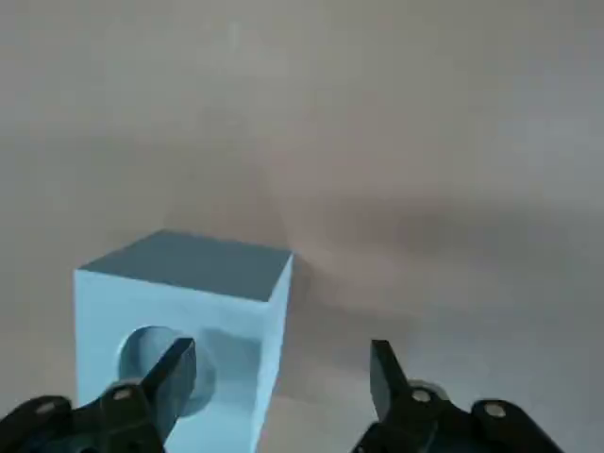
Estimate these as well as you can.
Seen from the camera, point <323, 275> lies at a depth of 237 mm.
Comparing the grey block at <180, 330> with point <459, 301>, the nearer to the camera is the grey block at <180, 330>.
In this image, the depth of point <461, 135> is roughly 209 mm.
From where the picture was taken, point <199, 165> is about 230 mm away.
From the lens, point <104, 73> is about 223 mm away.
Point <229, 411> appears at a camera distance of 176 mm.
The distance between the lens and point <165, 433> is 114 mm.
